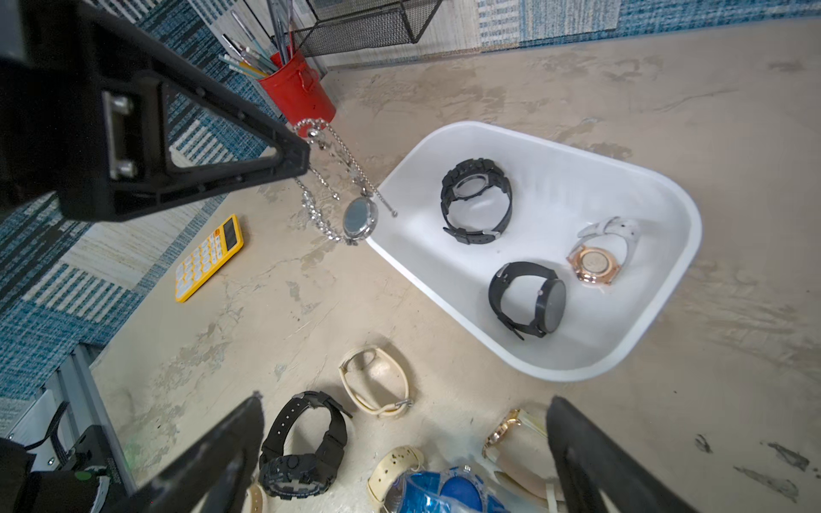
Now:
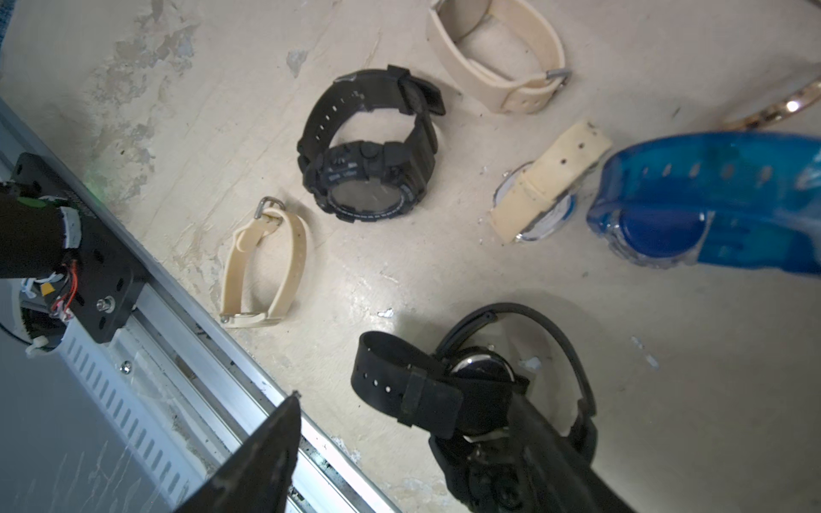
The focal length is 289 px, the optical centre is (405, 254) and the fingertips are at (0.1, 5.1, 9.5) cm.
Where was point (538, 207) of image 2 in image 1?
[377, 505]
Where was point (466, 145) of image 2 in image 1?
[367, 436]
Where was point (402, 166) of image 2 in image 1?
[311, 471]
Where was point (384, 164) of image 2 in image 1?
[300, 471]
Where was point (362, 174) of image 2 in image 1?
[287, 479]
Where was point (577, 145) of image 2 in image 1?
[384, 471]
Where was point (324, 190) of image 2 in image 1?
[267, 487]
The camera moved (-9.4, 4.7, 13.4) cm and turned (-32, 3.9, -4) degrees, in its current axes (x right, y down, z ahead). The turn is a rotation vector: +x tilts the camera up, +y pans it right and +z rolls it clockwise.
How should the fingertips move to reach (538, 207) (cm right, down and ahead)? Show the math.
Same point in image 1: (377, 505)
Lens distortion: small
With the camera's turn undone = (377, 505) rotated by (32, -3.9, 4) degrees = (357, 298)
Parallax in x = 357 - 538 = -181 px
Pixels from centre = 357 - 405 = -48 px
Depth = (focal length · move right - pixels from centre · move ahead) / parallax = (289 · (-9.4) - (-48) · 13.4) / (-181) = (-2716.6 - (-643.2)) / (-181) = -2073.4 / (-181) = 11.5 cm
Right of the camera ≈ 5.3 cm
Down from the camera ≈ -1.7 cm
Offset = (right, down, depth) - fingertips = (5.3, -1.7, 11.5) - (0.1, 5.1, 9.5) = (5.2, -6.8, 2.0) cm
Is that point where the fingertips would close? no
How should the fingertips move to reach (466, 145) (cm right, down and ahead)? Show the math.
Same point in image 1: (367, 436)
Lens distortion: small
With the camera's turn undone = (367, 436) rotated by (32, -3.9, 4) degrees = (348, 253)
Parallax in x = 348 - 466 = -118 px
Pixels from centre = 348 - 405 = -57 px
Depth = (focal length · move right - pixels from centre · move ahead) / parallax = (289 · (-9.4) - (-57) · 13.4) / (-118) = (-2716.6 - (-763.8)) / (-118) = -1952.8 / (-118) = 16.5 cm
Right of the camera ≈ 3.5 cm
Down from the camera ≈ -5.8 cm
Offset = (right, down, depth) - fingertips = (3.5, -5.8, 16.5) - (0.1, 5.1, 9.5) = (3.4, -10.9, 7.0) cm
Is that point where the fingertips would close? no
